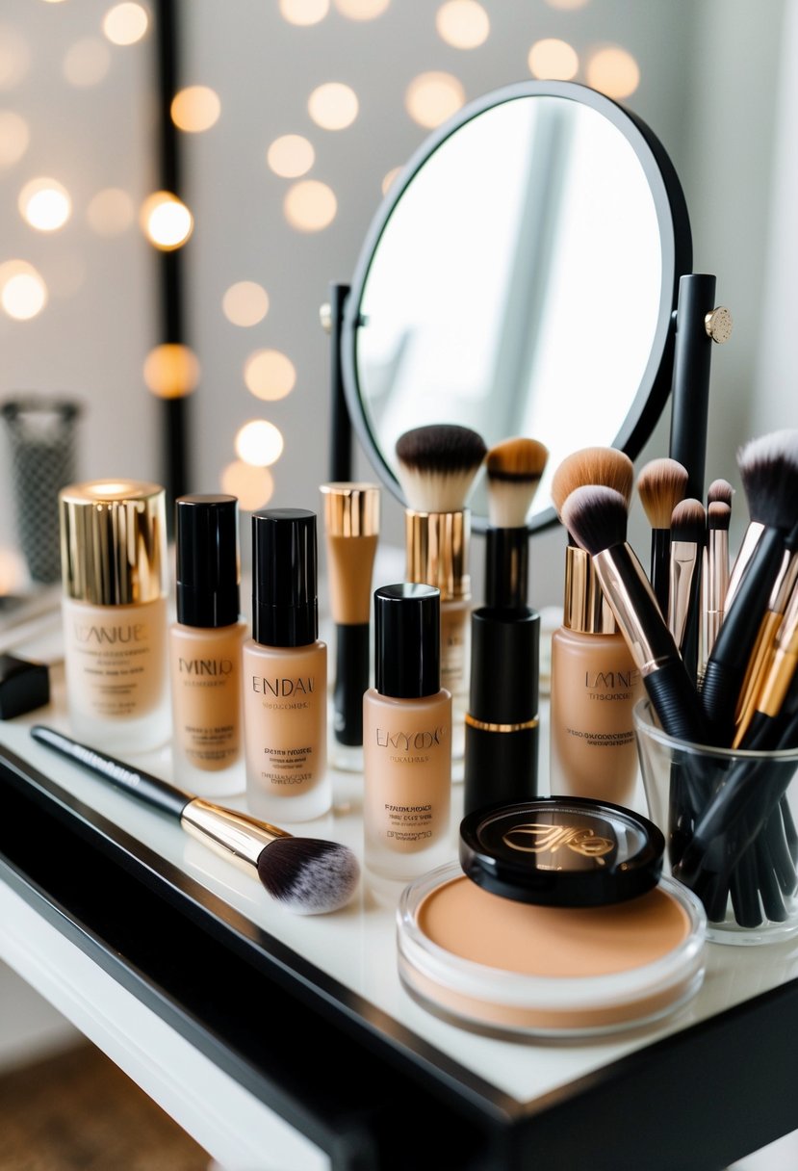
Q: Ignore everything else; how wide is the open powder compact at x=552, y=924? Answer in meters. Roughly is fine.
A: Approximately 0.09 meters.
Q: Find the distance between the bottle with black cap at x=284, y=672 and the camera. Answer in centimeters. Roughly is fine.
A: Approximately 57 centimeters.
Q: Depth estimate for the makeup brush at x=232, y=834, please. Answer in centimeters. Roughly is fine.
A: Approximately 56 centimeters.
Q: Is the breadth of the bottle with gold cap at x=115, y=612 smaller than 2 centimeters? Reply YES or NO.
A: NO.
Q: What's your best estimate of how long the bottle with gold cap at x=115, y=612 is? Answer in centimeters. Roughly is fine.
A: Approximately 10 centimeters.
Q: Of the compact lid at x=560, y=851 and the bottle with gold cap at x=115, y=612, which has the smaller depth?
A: The compact lid.
